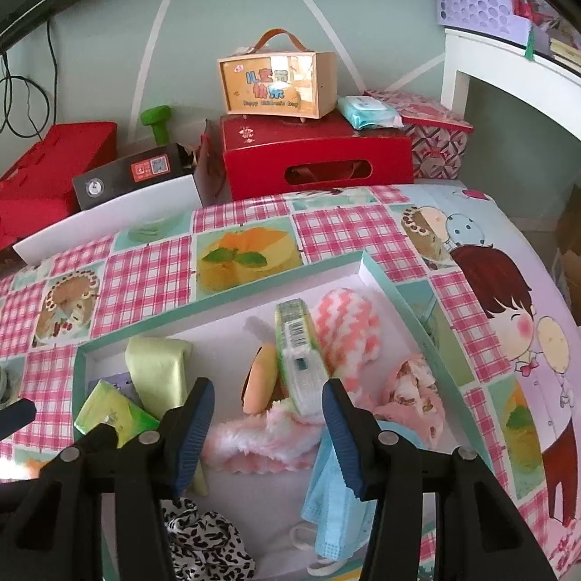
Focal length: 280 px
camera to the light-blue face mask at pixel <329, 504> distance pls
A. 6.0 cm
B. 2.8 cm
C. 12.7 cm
C
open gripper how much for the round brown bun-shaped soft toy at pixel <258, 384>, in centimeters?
1.8 cm
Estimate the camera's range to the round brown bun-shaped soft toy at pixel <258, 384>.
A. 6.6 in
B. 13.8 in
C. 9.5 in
A
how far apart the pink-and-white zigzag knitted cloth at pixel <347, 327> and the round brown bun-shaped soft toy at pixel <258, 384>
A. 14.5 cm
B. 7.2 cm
B
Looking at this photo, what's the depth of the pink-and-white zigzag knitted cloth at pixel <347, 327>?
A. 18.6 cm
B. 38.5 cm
A
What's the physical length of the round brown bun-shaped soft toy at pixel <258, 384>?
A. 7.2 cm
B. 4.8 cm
B
